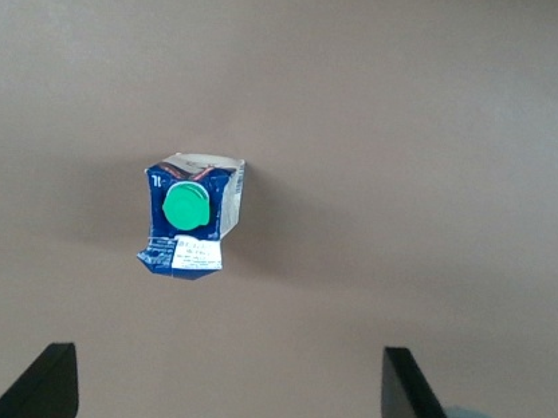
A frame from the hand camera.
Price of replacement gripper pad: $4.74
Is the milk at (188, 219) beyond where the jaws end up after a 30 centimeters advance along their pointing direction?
no
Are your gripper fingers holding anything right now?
No, they're empty.
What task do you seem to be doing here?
I seem to be reaching down to pick up something from a plain surface.
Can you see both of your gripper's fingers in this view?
Yes, both dark fingers show at the bottom edge.
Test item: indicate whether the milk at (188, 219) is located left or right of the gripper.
left
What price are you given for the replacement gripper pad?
$4.74
